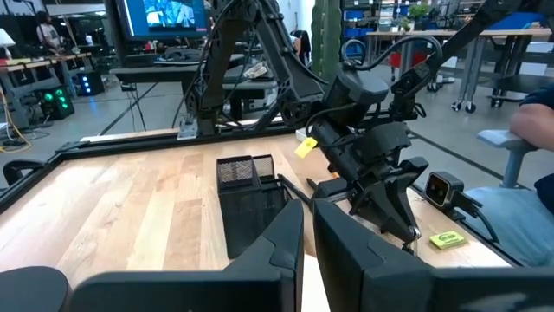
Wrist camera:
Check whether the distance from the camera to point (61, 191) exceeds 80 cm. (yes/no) No.
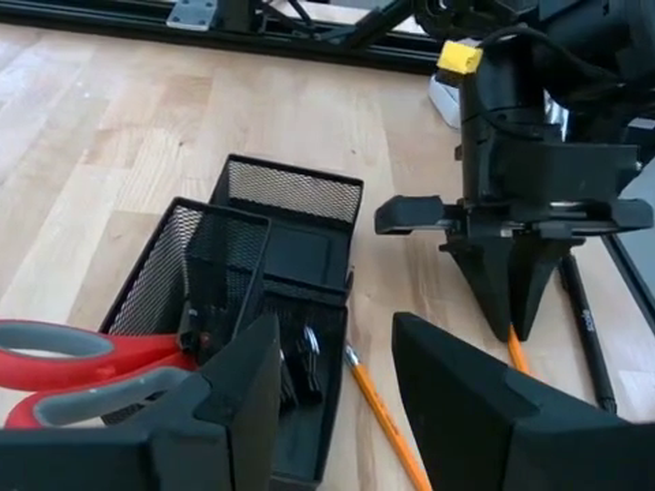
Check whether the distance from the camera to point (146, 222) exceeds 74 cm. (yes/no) No.
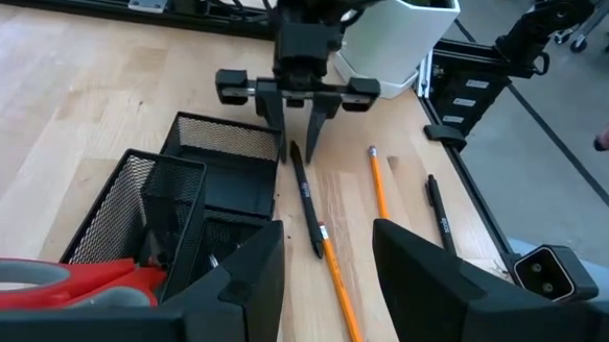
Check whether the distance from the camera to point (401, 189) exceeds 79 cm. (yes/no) No.
